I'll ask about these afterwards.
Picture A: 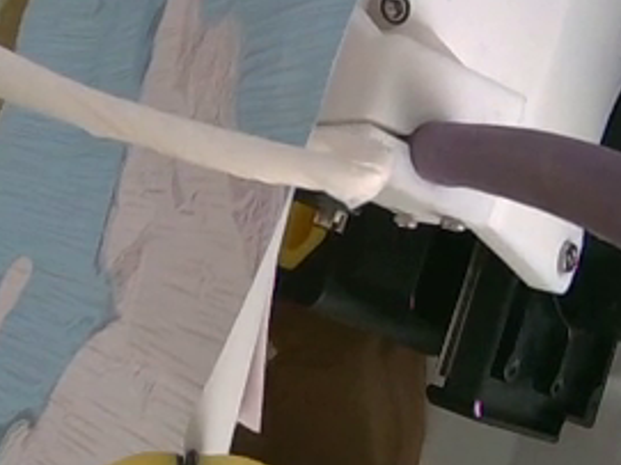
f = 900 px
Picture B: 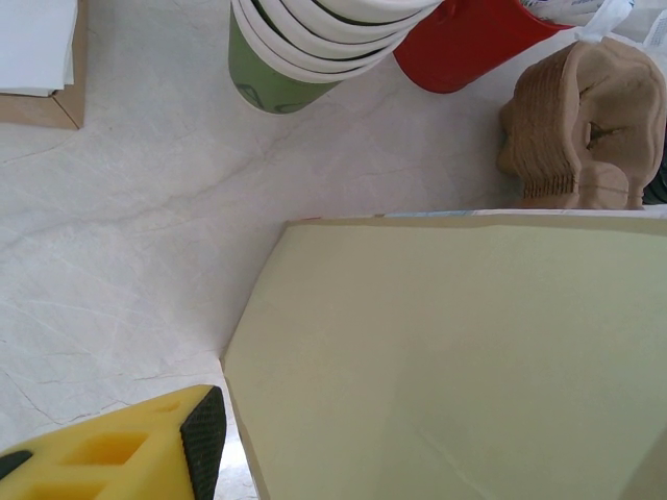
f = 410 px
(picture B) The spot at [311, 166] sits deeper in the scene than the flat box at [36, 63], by 114 mm.
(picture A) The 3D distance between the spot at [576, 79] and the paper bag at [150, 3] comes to 71 mm.
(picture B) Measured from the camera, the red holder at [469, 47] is 272 mm away.
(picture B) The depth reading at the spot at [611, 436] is 53 mm.
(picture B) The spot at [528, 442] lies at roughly 62 mm from the camera.
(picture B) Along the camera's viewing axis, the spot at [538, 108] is 294 mm out.
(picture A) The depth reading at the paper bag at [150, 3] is 147 mm.
